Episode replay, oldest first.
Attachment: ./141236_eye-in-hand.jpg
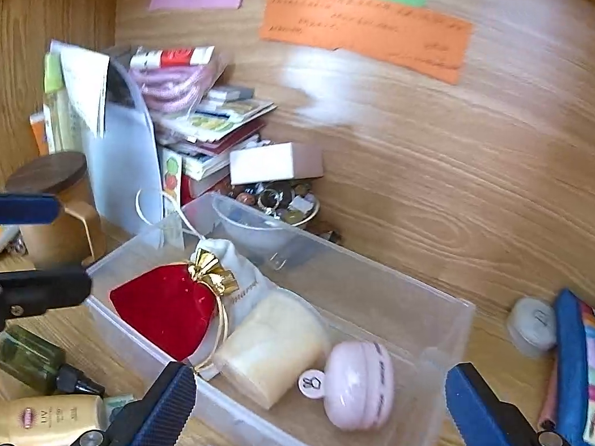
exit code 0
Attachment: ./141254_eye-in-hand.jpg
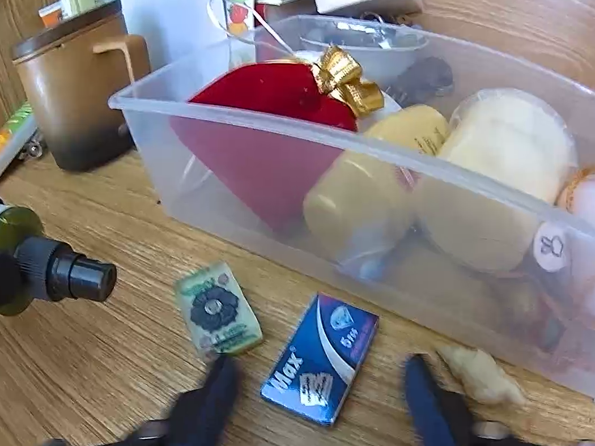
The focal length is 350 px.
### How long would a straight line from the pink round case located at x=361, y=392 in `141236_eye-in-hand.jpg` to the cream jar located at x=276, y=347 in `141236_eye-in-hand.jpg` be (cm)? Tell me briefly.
Around 6.1 centimeters.

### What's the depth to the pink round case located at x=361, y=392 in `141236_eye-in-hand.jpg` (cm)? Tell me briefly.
Looks like 19.8 centimeters.

